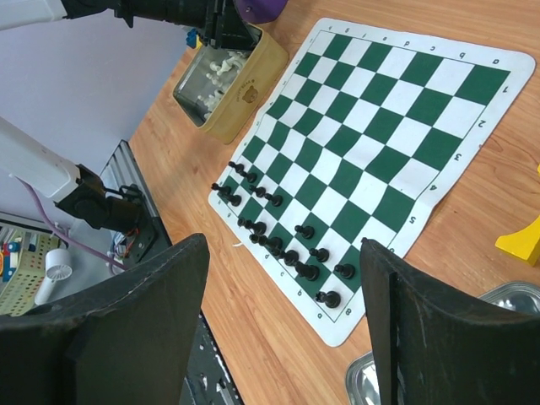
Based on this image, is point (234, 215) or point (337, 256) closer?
point (337, 256)

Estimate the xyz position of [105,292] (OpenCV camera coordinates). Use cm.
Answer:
(-3.9, 2.1, 8.9)

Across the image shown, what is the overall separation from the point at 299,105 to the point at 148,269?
0.442 meters

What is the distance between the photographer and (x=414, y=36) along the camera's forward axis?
40.7 centimetres

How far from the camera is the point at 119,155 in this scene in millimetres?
934

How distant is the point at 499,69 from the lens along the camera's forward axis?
32.6cm

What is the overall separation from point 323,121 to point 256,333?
10.94 inches

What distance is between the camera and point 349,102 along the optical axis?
17.61 inches

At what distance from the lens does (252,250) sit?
1.586ft

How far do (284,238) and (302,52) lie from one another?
0.291m

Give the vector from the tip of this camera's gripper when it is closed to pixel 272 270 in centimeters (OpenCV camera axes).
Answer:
(-0.2, 6.6, 29.8)

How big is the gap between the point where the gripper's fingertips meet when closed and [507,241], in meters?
0.204

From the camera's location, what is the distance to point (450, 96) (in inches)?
13.91

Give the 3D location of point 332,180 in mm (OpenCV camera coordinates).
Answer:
(74, -25, 426)

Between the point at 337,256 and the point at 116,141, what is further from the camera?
the point at 116,141

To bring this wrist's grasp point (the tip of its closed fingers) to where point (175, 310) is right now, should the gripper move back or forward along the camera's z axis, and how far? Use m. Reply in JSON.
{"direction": "back", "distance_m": 0.037}

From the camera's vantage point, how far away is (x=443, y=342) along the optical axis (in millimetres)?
60

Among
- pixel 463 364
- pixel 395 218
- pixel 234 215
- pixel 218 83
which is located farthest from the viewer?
pixel 218 83

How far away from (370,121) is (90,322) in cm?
39.5

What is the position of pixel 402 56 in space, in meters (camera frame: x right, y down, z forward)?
(0.157, -0.172, 0.412)

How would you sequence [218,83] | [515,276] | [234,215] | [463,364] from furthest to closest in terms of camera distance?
1. [218,83]
2. [234,215]
3. [515,276]
4. [463,364]

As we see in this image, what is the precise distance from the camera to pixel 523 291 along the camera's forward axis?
0.255 meters

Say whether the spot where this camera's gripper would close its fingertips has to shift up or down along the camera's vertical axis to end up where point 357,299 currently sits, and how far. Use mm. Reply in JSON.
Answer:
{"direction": "down", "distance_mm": 79}

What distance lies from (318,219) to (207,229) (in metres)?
0.217

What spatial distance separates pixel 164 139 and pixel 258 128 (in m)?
0.308

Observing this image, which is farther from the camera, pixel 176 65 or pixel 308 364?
pixel 176 65

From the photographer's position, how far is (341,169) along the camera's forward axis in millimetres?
421
